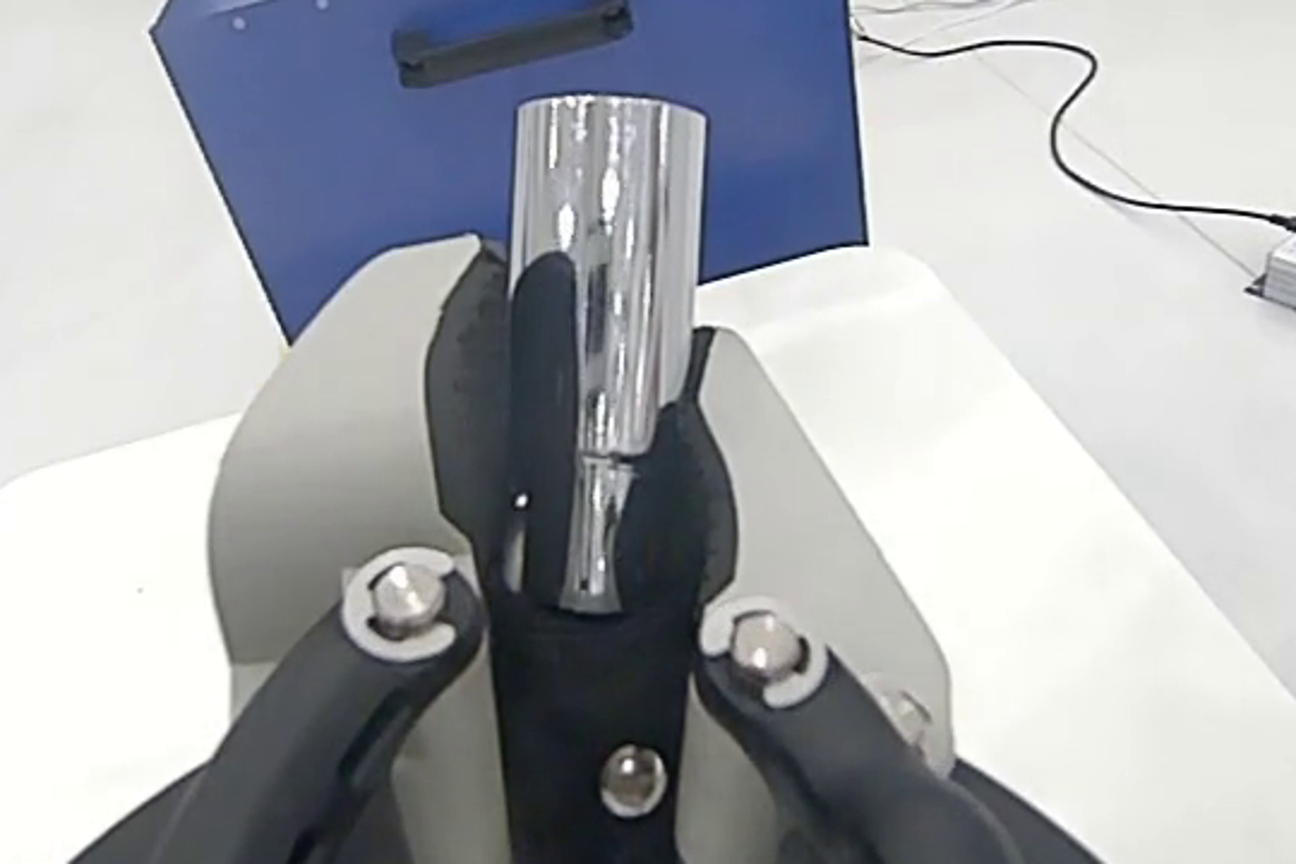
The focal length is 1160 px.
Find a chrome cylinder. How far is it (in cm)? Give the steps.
Position in the image: (606, 169)
Opposite edges: (584, 613), (612, 98)
Apparent span = √((612 - 584)² + (613 - 98)²) = 516 px
Physical span ≈ 5.0 cm
Depth = focal length · physical span / apparent span = 1160 · 5.0 / 516 = 11.2 cm
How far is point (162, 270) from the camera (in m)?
2.19
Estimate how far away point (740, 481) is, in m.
0.10
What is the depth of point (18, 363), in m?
2.02
